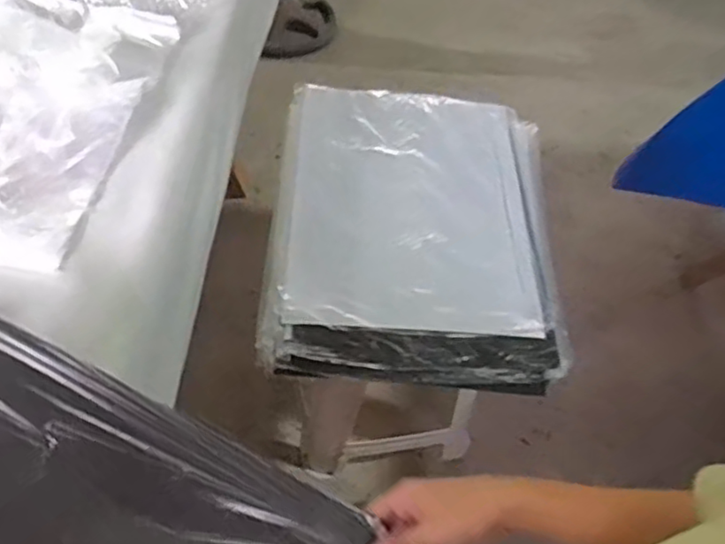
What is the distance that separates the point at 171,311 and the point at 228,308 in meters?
0.667

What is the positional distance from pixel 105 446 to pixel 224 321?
89.6 centimetres

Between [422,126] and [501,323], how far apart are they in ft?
1.300

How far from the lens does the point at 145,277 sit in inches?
27.69

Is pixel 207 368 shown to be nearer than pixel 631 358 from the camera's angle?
Yes

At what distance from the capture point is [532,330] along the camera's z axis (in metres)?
0.931

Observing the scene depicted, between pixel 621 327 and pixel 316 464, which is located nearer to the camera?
pixel 316 464

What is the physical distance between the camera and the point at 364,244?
102.4 centimetres

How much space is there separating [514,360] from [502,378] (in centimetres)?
3.2

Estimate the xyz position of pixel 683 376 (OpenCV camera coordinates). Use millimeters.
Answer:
(797, 259, 1651)

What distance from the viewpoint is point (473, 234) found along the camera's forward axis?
3.367 ft

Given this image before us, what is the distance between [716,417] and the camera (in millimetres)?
1650

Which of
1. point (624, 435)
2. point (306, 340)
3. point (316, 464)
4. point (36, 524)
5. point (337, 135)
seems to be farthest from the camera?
point (624, 435)

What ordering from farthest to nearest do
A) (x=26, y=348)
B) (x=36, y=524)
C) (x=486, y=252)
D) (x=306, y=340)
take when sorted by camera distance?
(x=486, y=252), (x=306, y=340), (x=26, y=348), (x=36, y=524)

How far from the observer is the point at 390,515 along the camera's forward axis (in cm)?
52.7

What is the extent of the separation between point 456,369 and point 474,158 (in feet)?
1.238

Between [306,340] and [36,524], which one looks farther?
[306,340]

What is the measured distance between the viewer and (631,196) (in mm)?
1683

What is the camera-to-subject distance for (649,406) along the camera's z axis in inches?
66.16

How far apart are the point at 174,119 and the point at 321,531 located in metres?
0.530

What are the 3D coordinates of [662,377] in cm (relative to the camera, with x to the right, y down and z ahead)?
(75.3, 26.4, 166.8)

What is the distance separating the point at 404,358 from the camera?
35.41 inches

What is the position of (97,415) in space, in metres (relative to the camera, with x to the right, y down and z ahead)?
(-0.208, 0.112, 0.511)
